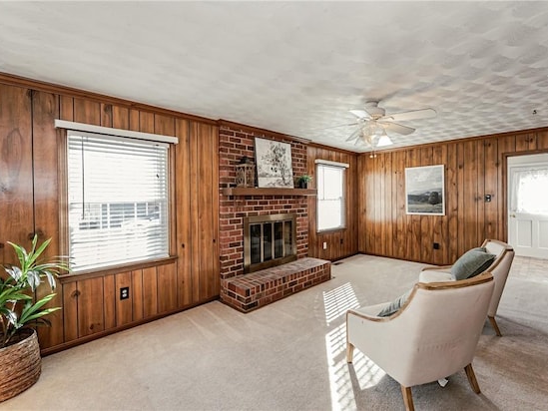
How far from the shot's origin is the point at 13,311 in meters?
2.31

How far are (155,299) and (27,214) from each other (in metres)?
1.41

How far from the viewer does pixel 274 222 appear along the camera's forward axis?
4403mm

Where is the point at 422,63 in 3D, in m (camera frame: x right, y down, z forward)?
(1.11, -1.06, 2.08)

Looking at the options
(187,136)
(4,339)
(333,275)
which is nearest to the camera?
(4,339)

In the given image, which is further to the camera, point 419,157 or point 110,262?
point 419,157

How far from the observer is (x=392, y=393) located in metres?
1.89

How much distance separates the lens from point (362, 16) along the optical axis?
1.55 m

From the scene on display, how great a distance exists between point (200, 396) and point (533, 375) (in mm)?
2379

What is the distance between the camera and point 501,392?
183cm

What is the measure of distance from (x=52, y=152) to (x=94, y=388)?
6.36ft

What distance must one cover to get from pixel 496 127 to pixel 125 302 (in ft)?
17.3

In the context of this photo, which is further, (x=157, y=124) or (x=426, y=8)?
(x=157, y=124)

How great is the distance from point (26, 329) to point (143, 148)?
1.84 m

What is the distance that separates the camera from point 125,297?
9.94ft

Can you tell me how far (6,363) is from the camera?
2.03 m

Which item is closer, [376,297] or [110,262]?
[110,262]

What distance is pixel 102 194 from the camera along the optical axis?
288cm

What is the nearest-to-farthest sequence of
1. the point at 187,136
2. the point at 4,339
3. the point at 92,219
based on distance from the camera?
1. the point at 4,339
2. the point at 92,219
3. the point at 187,136

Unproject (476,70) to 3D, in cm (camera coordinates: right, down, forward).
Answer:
(161, -107, 218)

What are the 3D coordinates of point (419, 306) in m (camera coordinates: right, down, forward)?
(0.79, 0.55, 1.51)

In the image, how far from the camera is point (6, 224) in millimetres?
2429

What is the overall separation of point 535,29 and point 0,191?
12.8 ft
